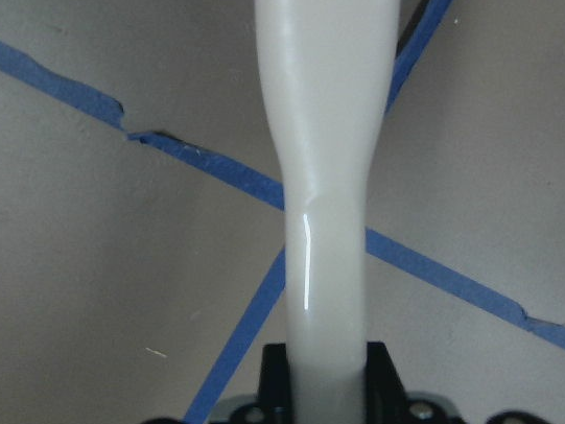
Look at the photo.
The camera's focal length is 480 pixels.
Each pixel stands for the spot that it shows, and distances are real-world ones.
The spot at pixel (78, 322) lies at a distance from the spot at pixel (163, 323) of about 3.7 cm.
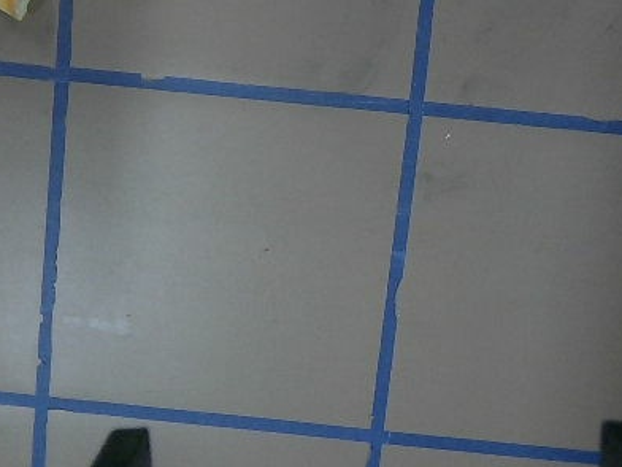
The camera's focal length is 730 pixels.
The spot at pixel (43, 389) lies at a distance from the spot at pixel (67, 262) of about 9.7 cm.
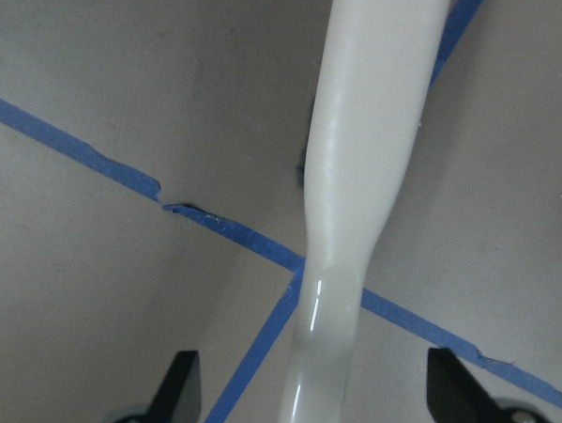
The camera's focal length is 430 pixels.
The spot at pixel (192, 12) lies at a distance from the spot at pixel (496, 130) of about 15.1 cm.
